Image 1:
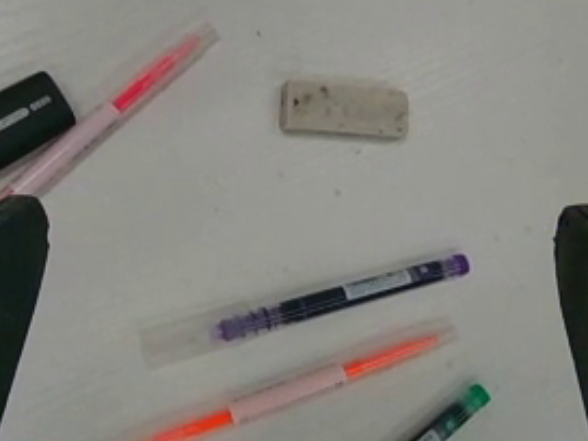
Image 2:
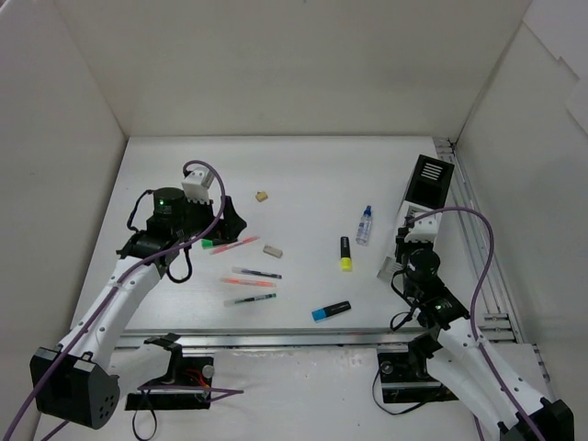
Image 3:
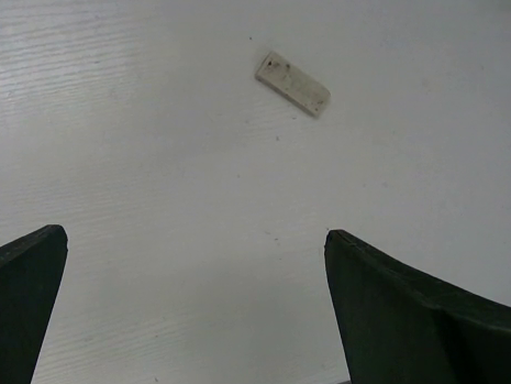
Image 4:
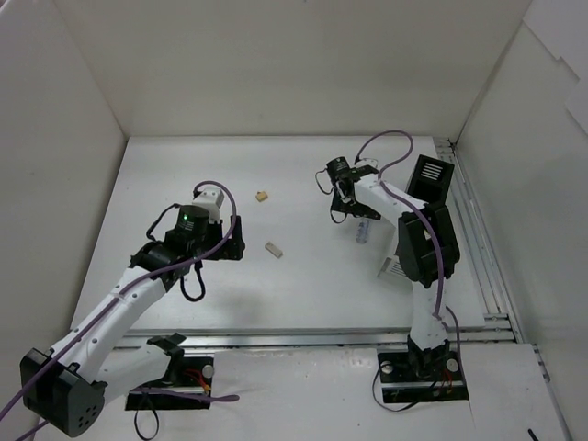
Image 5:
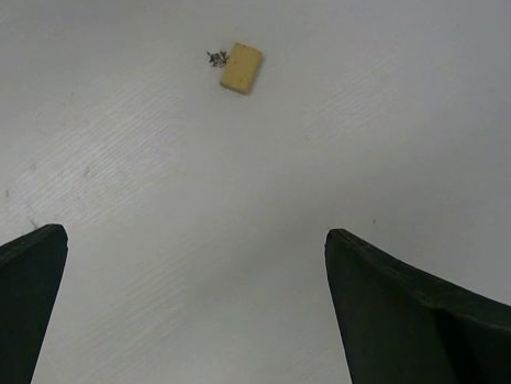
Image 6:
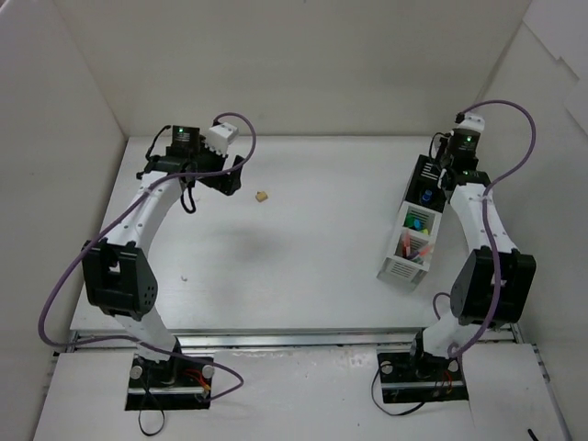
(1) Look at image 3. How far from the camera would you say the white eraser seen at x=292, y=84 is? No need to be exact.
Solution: ~0.30 m.
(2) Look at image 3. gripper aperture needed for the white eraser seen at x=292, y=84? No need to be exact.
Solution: ~0.02 m.
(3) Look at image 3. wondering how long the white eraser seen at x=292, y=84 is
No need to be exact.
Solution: ~0.06 m.
